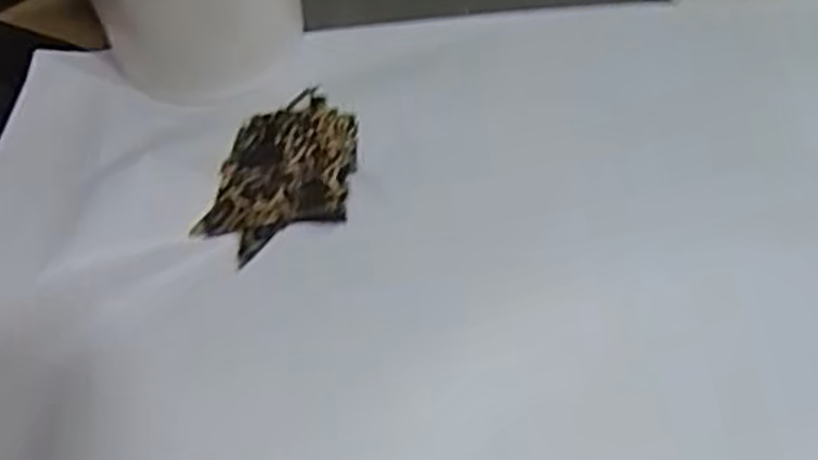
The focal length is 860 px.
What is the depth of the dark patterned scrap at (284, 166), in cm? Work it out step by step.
Edges: (322, 92), (239, 267)
Physical size ≈ 7.7 cm
Apparent size = √((322 − 239)² + (267 − 92)²) = 194 px
Depth = focal length × physical size / apparent size = 860 × 7.7 / 194 = 34.1 cm
